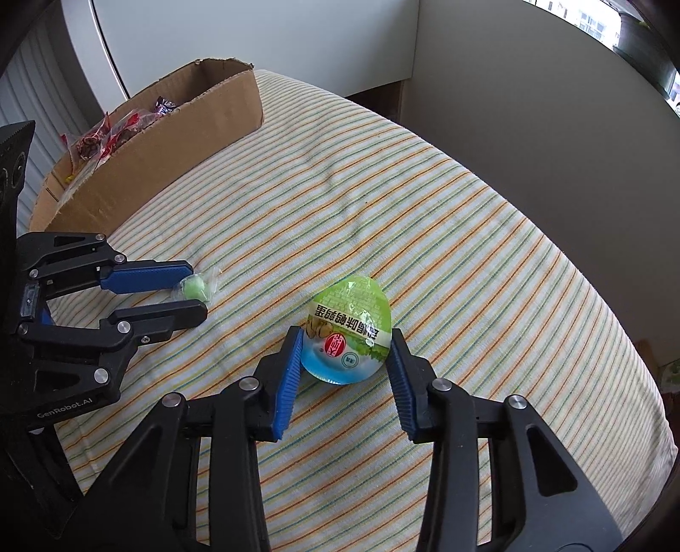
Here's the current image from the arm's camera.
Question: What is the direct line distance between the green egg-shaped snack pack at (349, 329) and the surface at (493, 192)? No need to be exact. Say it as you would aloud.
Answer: fifteen centimetres

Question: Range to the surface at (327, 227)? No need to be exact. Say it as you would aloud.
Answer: sixteen centimetres

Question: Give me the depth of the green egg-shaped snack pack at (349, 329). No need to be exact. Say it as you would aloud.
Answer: eleven centimetres

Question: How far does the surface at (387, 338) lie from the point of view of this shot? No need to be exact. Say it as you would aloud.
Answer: eleven centimetres

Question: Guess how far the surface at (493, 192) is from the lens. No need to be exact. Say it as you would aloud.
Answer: seventeen centimetres

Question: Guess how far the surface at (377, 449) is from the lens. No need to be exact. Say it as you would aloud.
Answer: ten centimetres

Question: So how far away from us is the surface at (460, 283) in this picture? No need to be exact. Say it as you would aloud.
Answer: fourteen centimetres

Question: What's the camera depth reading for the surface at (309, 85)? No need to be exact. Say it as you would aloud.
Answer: twenty-five centimetres

